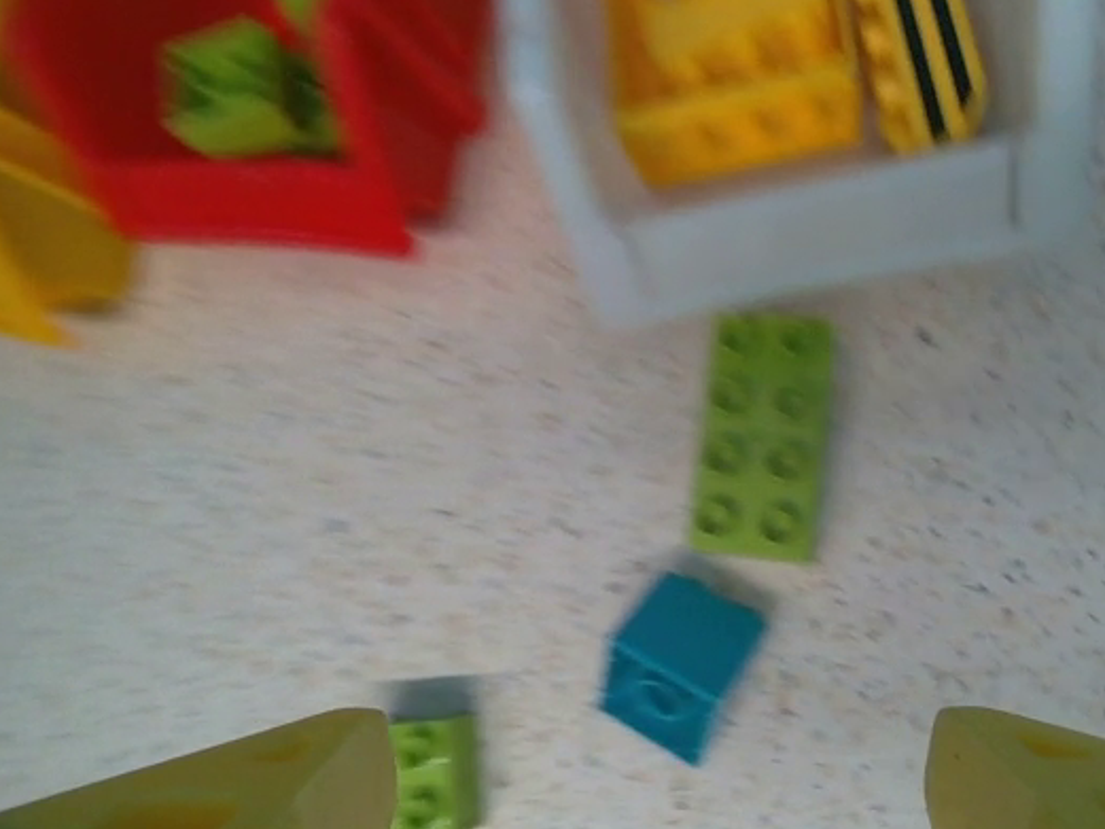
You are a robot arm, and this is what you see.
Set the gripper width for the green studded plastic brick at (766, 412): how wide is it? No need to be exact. Maybe 0.03m.
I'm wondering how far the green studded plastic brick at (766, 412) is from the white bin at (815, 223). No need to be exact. My estimate is 0.05m.
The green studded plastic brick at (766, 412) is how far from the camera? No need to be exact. Somewhere near 0.22m.
